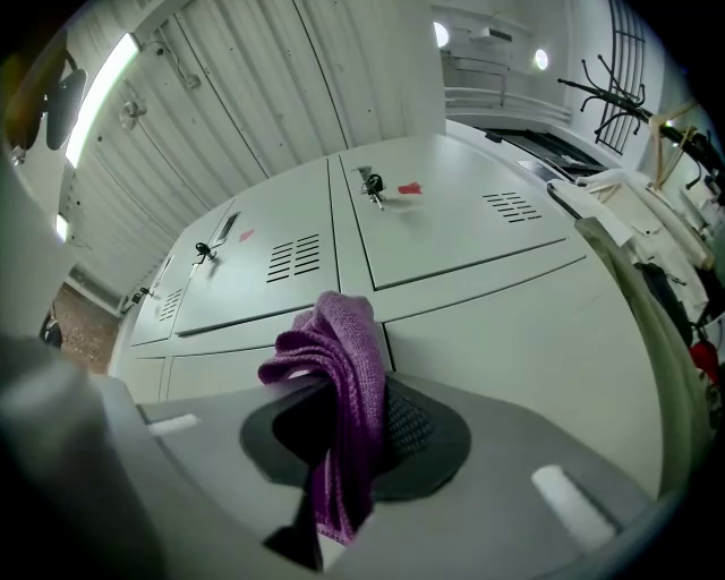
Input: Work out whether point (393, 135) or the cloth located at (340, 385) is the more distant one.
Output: point (393, 135)
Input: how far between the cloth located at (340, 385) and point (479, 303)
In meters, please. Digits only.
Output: 0.125
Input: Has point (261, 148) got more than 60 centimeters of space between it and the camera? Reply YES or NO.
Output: YES
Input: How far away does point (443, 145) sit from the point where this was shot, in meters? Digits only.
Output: 0.318
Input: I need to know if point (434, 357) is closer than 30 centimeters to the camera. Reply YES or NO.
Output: YES
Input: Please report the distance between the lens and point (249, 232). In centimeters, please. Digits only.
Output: 25.9
